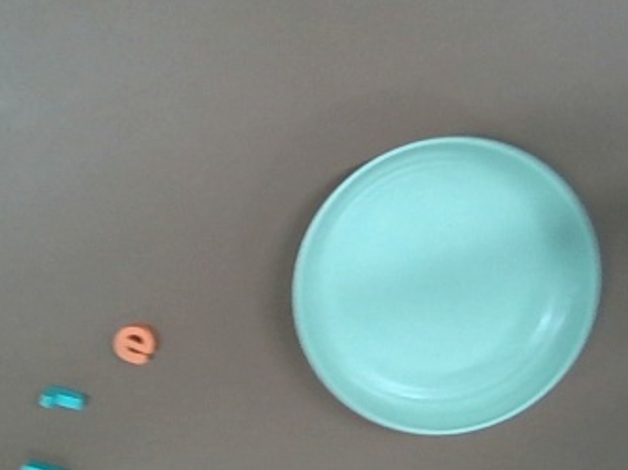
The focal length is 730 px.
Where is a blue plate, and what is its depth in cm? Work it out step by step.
Location: (446, 269)
Opposite edges: (294, 285), (598, 285)
Size in pixels = 598 - 294 = 304 px
Actual size ≈ 19.9 cm
Distance from the camera = focal length * actual size / size in pixels = 730 * 19.9 / 304 = 47.8 cm
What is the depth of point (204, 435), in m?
0.509
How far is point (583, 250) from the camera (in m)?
0.472
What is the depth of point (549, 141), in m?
0.475
